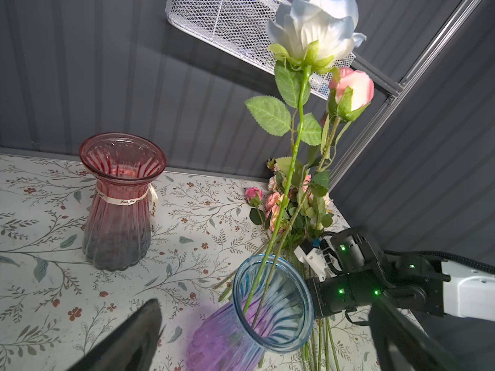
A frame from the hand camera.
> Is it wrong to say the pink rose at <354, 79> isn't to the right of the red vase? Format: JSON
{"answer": "yes"}
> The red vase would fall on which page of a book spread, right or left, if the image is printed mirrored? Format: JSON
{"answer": "right"}
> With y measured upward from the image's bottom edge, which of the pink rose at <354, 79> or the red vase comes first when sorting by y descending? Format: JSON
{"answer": "the pink rose"}
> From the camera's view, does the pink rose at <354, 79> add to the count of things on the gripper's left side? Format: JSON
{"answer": "no"}
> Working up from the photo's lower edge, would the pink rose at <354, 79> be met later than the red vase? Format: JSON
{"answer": "yes"}
